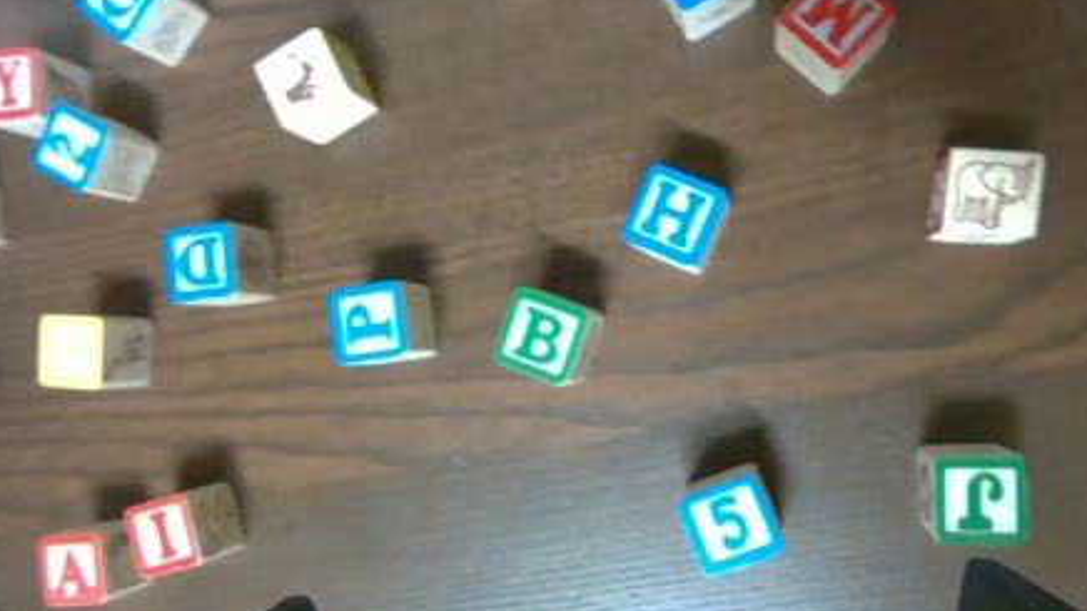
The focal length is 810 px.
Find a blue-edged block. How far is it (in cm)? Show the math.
Position in the image: (679, 210)
Edges: (661, 259), (692, 177)
Size in pixels = sqrt((692 - 661)**2 + (259 - 177)**2) = 88 px
Real size ~ 3.1 cm
Depth = focal length * real size / size in pixels = 810 * 3.1 / 88 = 28.5 cm
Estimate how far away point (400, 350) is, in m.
0.311
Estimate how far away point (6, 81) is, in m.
0.341
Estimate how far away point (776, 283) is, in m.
0.318
